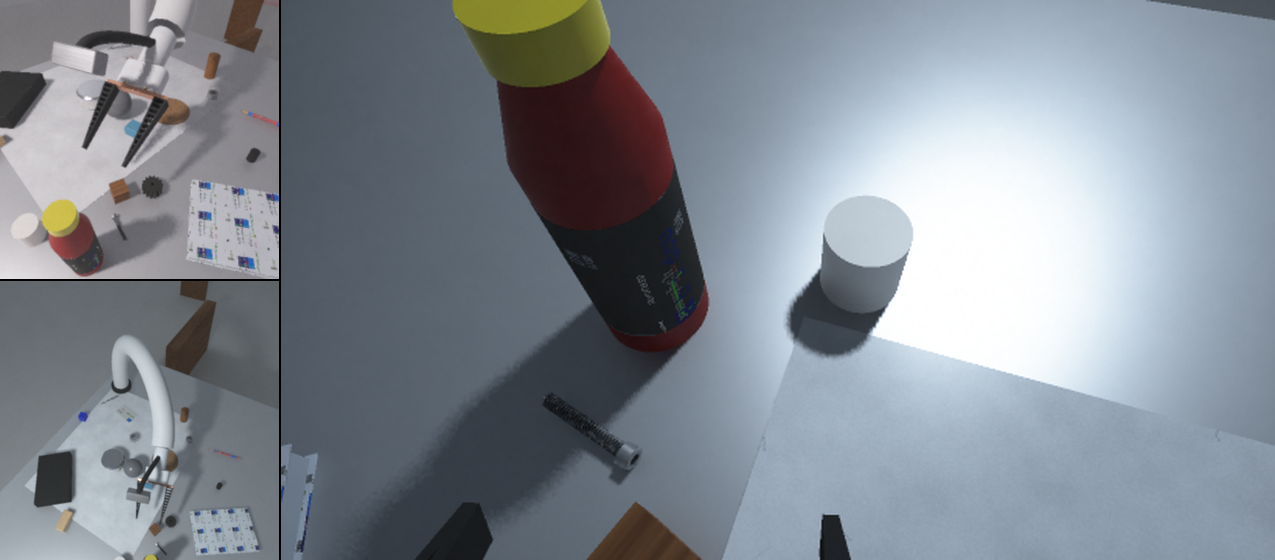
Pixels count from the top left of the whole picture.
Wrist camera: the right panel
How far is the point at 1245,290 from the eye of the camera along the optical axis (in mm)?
234

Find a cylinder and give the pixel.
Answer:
(864, 252)

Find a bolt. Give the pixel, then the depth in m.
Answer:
[595,431], 0.201 m

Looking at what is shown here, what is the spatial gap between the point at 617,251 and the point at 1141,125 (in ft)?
0.91

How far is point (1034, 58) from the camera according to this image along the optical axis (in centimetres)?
31.8

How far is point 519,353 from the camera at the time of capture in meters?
0.23

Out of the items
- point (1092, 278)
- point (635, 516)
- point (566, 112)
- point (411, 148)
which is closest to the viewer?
point (566, 112)

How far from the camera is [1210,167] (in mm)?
271

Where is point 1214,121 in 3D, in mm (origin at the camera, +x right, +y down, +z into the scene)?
(229, -83, 288)

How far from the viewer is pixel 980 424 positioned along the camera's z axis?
0.672 ft

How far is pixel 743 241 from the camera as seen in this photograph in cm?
25.3

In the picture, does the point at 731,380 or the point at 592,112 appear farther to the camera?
the point at 731,380

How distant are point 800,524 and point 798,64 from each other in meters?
0.25

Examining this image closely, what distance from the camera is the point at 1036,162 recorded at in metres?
0.28

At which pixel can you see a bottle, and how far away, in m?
[594, 164], 0.139 m

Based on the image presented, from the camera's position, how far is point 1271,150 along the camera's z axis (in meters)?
0.28

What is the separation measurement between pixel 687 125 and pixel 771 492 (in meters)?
0.19

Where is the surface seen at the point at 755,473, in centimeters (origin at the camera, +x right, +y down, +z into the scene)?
(-0.8, 7.0, 19.8)

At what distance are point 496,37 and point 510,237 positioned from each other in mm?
164

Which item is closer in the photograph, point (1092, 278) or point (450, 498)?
point (450, 498)
